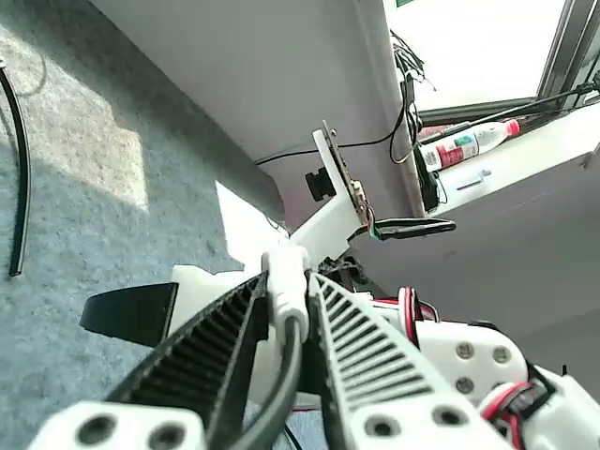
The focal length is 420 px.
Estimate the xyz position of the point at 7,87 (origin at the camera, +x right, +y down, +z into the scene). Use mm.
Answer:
(-184, -87, 266)

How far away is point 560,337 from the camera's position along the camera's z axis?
1420 millimetres

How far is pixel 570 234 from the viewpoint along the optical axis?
139.3 cm

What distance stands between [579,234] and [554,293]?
21.0 centimetres

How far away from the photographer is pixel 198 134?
55.3 cm

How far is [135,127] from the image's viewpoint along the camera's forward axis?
0.404 metres

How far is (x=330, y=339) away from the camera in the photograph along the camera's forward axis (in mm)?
97

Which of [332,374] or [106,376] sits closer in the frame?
[332,374]

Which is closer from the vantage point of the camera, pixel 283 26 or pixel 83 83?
pixel 83 83

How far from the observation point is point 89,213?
291 mm

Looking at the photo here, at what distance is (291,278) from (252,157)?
62.1 centimetres

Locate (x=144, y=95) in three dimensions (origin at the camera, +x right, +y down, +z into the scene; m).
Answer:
(-0.164, -0.139, 0.451)

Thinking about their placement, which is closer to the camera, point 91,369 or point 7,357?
point 7,357

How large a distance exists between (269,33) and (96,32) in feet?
0.625

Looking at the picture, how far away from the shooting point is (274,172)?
2.604 ft

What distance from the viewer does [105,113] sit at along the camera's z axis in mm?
366

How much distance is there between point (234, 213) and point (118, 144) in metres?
0.214

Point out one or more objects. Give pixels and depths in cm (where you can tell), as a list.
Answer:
- white plug (283,295): 11.7 cm
- window (478,56)
